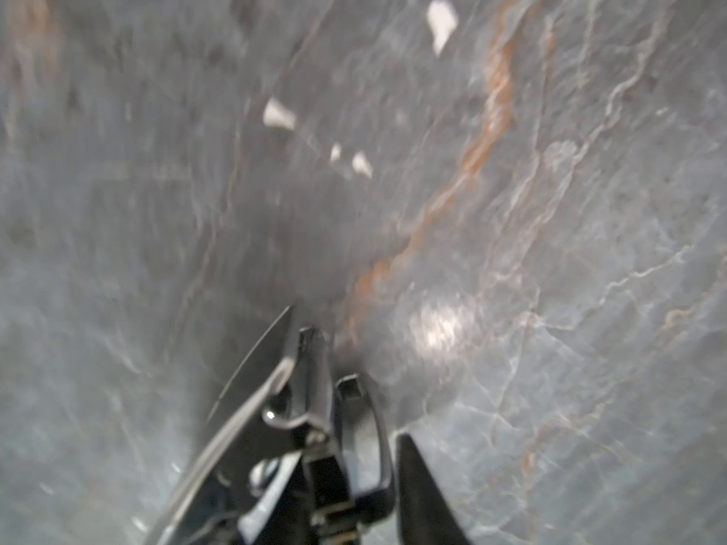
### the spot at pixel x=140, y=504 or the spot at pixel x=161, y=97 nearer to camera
spot at pixel x=161, y=97

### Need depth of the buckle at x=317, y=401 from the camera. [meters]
0.075

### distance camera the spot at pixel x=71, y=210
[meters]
0.079

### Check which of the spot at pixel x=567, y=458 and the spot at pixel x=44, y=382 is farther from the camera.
spot at pixel x=567, y=458

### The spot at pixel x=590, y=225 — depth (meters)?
0.094

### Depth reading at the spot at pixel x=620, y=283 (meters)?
0.100

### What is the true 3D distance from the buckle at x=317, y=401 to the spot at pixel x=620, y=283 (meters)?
0.103

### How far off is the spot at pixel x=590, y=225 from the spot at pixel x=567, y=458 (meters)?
0.083

